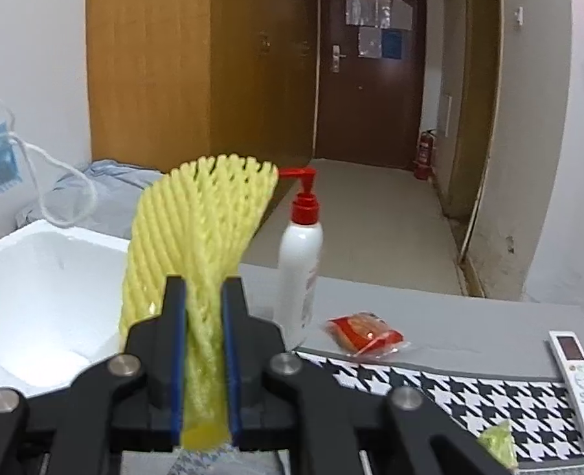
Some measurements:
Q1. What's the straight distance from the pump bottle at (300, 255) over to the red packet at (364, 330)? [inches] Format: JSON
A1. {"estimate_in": 5.1}

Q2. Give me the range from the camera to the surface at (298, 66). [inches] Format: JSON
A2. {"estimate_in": 110.3}

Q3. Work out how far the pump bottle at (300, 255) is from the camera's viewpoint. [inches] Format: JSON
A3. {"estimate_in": 15.1}

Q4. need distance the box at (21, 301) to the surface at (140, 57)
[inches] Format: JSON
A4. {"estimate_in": 53.9}

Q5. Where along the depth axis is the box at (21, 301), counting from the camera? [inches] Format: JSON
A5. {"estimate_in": 11.1}

